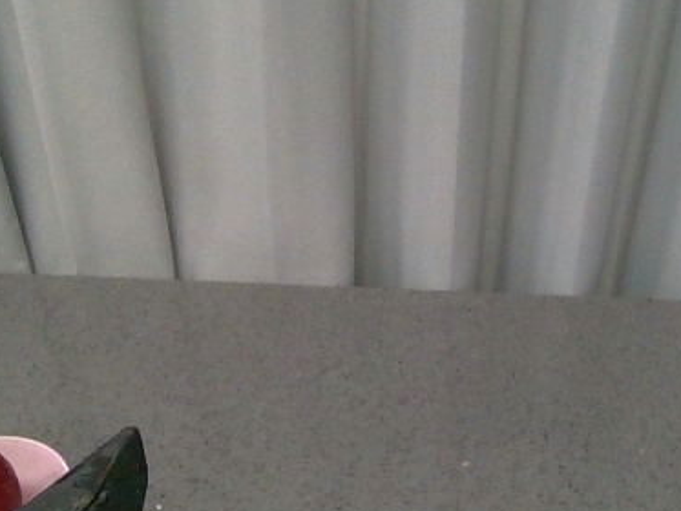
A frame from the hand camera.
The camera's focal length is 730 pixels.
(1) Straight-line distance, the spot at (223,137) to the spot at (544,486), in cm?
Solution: 39.0 cm.
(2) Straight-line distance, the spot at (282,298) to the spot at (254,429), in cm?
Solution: 17.7 cm.
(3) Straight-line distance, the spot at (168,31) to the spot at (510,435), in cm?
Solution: 41.8 cm.
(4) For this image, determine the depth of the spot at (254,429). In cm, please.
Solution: 52.2 cm.
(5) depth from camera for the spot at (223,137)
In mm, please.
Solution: 644 mm.
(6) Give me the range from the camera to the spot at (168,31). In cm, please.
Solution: 60.7 cm.
